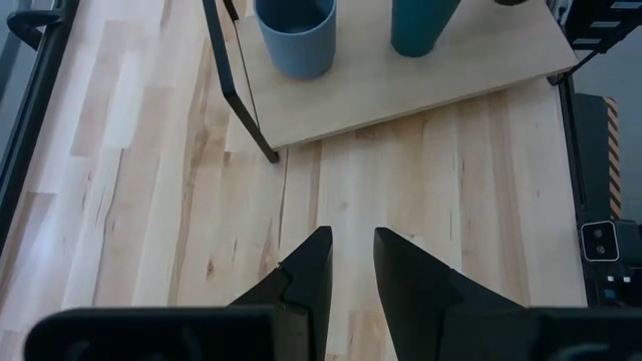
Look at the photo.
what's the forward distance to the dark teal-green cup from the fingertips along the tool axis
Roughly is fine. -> approximately 28 cm
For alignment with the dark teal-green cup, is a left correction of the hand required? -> no
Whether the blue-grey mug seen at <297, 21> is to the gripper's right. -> no
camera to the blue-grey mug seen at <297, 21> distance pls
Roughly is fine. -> approximately 40 cm
